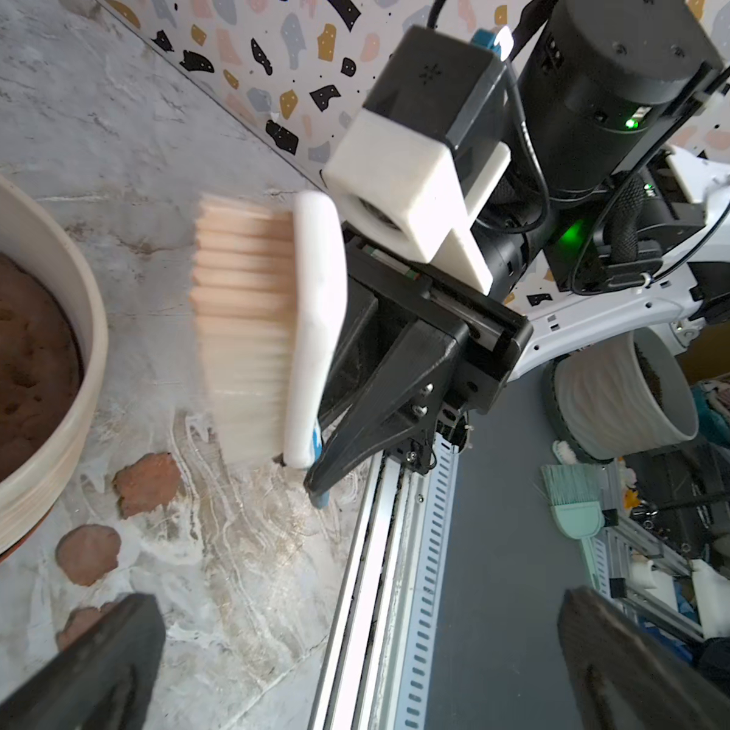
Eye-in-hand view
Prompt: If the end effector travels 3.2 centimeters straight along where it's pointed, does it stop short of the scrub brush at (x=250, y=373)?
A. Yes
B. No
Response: B.

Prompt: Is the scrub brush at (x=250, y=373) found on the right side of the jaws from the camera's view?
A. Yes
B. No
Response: B.

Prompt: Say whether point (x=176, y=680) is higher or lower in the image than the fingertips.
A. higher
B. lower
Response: B.

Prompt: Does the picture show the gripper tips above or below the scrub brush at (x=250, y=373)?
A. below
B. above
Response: A.

